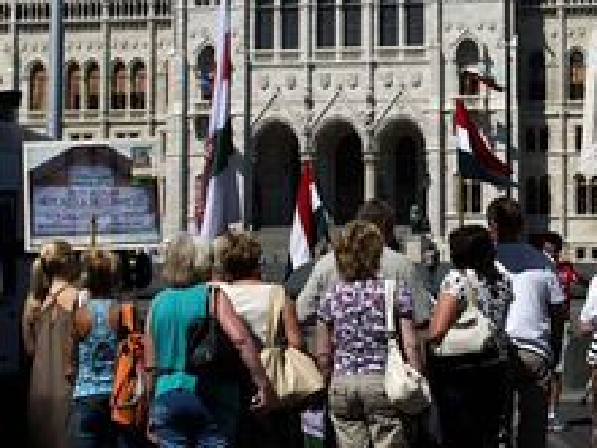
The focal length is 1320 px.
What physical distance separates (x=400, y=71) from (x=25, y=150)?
53.2 m

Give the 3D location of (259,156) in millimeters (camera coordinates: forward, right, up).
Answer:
(67757, -1914, 3458)

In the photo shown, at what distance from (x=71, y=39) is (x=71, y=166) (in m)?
63.7

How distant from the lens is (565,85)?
220ft

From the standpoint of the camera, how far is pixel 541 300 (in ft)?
25.9

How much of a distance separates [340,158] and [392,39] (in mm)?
7045

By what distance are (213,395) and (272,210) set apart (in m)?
61.9

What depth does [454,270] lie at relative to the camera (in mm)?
7240

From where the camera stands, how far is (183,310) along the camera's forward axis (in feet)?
21.8

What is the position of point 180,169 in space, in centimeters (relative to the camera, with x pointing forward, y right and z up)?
(6634, -573, 270)

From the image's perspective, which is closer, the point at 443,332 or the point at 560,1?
the point at 443,332

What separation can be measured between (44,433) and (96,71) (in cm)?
6759

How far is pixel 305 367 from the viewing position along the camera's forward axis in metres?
6.79

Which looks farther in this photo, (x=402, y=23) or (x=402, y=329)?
(x=402, y=23)

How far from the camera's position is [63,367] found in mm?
7784

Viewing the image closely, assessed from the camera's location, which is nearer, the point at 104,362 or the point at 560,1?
the point at 104,362

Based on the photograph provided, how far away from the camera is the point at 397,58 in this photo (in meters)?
64.9

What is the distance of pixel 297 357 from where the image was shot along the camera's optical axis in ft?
22.3

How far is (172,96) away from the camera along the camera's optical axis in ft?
219

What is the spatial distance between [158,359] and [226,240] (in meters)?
0.70

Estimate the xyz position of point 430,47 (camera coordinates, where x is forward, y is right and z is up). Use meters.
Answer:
(64.28, 6.46, 8.63)
